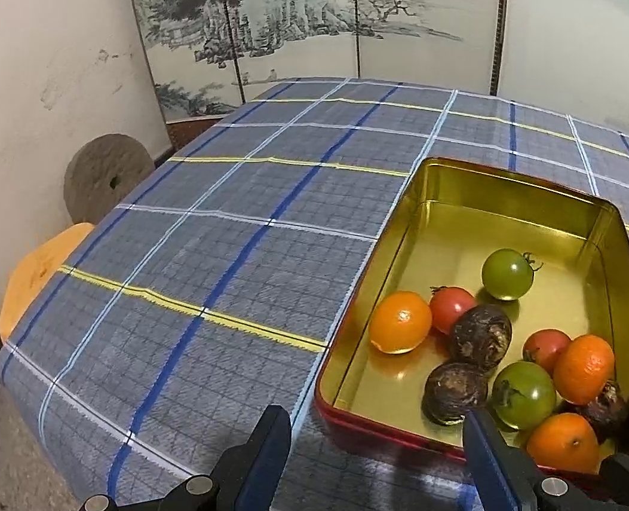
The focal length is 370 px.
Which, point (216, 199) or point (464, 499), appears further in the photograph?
point (216, 199)

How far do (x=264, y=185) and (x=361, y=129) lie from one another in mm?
167

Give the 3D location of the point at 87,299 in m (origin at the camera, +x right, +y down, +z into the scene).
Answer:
(-0.222, 0.031, 0.305)

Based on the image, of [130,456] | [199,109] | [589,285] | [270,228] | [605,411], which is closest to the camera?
[605,411]

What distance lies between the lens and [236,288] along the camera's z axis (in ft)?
0.914

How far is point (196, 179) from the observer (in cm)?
42.8

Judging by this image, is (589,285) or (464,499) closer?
(464,499)

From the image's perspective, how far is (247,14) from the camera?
1126 mm

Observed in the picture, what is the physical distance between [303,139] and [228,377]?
333 mm

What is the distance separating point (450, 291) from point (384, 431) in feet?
0.344

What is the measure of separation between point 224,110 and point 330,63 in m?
0.536

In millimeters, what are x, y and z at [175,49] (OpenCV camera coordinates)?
(-624, -900, 1325)

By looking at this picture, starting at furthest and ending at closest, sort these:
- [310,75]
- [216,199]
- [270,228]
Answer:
[310,75] → [216,199] → [270,228]

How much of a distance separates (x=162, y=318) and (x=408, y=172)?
274 millimetres

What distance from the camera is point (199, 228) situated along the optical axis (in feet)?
1.140

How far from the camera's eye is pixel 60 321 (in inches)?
11.43

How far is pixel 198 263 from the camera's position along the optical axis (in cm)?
31.0

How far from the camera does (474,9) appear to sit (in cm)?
71.7

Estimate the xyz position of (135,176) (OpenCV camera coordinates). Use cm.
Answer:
(-81.7, -38.1, 151.1)

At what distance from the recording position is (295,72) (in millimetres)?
1233

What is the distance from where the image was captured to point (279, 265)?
0.957 feet

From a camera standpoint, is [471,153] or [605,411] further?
[471,153]

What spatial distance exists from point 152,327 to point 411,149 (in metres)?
0.333
